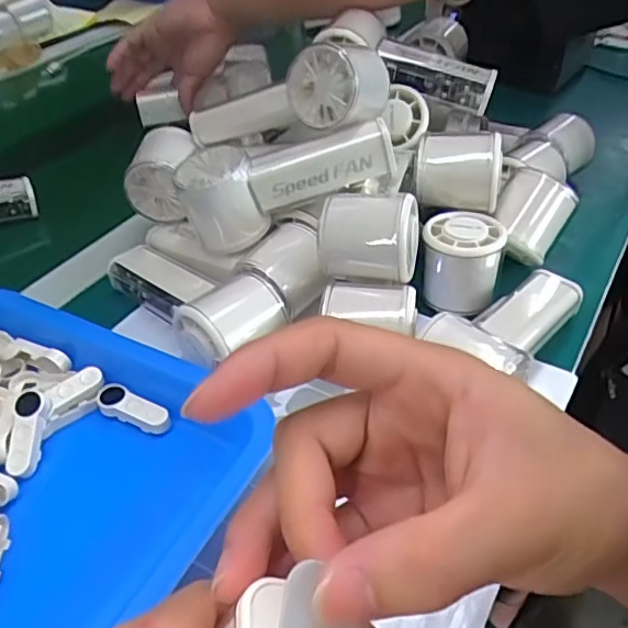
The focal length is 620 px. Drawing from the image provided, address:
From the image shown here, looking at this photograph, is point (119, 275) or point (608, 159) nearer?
point (119, 275)

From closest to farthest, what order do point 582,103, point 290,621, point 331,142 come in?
point 290,621, point 331,142, point 582,103

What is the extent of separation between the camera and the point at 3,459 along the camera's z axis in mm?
351

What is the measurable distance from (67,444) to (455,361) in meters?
0.28

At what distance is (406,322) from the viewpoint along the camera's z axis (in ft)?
1.24

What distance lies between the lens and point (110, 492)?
0.35 meters

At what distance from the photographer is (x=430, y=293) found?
17.88 inches

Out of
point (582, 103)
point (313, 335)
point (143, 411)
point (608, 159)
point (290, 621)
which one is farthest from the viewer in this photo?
point (582, 103)

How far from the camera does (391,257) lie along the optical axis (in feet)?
1.28

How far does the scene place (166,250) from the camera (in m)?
0.48

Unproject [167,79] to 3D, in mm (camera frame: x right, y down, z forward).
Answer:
(-173, -276, 728)

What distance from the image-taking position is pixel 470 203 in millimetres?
451

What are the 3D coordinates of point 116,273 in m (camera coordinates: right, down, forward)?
(-0.149, -0.030, 0.467)

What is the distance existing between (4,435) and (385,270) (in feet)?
0.81

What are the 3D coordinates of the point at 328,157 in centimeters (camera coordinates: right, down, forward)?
(1.0, -10.6, 42.0)

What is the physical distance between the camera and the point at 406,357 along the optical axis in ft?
0.57

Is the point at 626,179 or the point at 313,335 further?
the point at 626,179

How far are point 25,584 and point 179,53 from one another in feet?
1.71

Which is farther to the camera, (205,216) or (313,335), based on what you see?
(205,216)

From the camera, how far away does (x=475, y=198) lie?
0.45m

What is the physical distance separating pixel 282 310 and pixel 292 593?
0.26 metres

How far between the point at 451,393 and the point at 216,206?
0.30 meters
